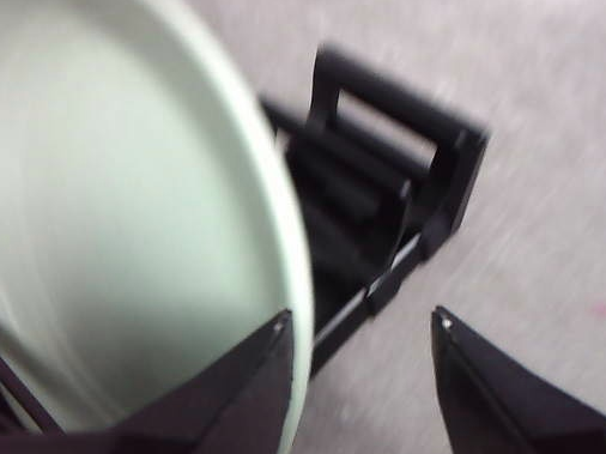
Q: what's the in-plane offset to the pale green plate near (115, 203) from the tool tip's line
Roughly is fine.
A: Left 90 mm and up 6 mm
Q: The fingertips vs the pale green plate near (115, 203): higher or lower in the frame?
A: Lower
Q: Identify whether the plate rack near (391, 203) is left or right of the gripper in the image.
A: Right
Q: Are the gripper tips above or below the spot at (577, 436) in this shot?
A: Above
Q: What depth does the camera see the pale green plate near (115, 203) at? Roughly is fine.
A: 199 mm
